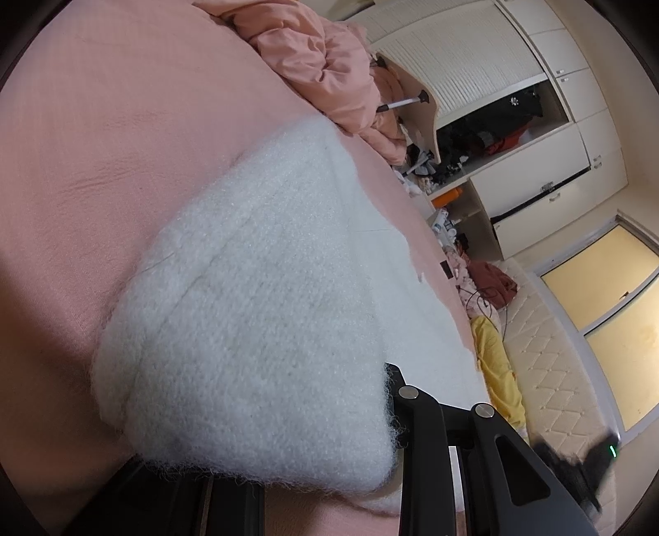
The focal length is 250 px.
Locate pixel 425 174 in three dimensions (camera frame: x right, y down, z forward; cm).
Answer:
(58.5, -63.9, 136.2)

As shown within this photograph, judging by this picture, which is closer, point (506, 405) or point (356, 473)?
point (356, 473)

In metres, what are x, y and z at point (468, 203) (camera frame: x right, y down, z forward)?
(0.953, -0.521, 1.485)

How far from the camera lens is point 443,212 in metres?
1.435

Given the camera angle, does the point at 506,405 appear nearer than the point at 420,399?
No

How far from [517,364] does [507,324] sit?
277mm

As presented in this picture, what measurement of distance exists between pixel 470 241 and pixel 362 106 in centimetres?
167.2

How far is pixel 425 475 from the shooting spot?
42mm

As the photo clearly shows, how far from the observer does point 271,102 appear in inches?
7.53

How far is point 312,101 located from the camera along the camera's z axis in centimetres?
34.4

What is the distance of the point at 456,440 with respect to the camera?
63 millimetres

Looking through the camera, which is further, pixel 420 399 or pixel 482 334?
pixel 482 334

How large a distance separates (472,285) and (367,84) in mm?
1136

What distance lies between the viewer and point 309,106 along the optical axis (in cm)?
32.7

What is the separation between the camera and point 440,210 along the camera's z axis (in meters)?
1.451

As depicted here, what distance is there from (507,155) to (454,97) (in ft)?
1.560

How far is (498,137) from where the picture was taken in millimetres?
1150

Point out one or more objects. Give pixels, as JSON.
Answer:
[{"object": "fuzzy white garment", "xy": [247, 322]}]
